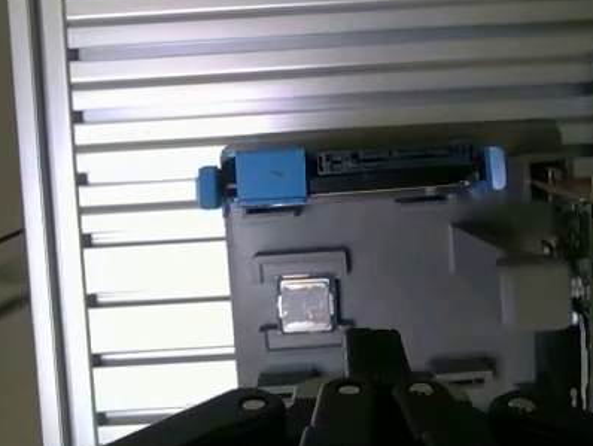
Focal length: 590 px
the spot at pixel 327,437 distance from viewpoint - 99 mm
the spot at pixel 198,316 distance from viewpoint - 391 mm
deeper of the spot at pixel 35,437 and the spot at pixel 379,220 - the spot at pixel 35,437
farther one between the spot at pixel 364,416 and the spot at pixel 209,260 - the spot at pixel 209,260
